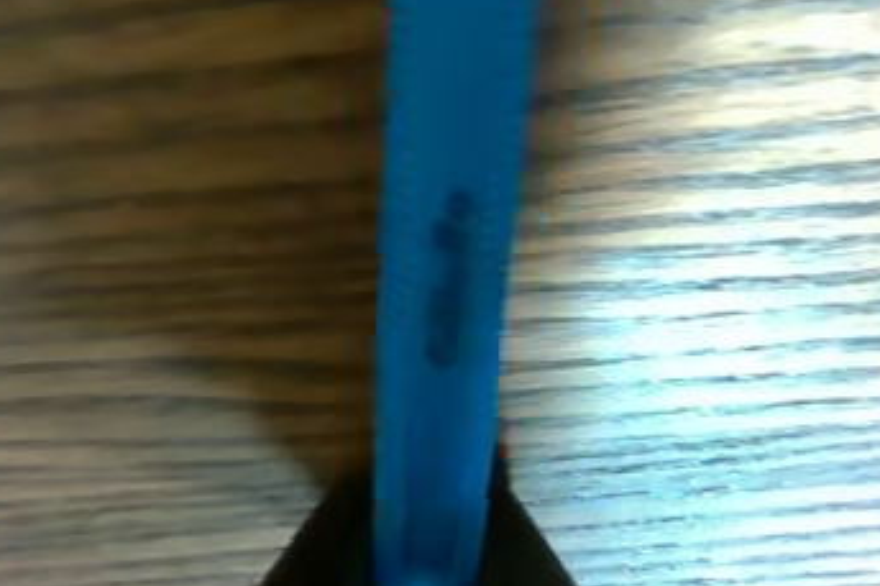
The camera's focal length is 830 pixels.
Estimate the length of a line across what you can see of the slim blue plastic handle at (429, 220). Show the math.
Real size ≈ 1.2 cm
Edge pixels: (383, 218), (515, 224)
Apparent size = √((515 - 383)² + (224 - 218)²) = 132 px
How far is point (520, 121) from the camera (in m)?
0.073
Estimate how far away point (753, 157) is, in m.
0.076
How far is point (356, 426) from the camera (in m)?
0.094
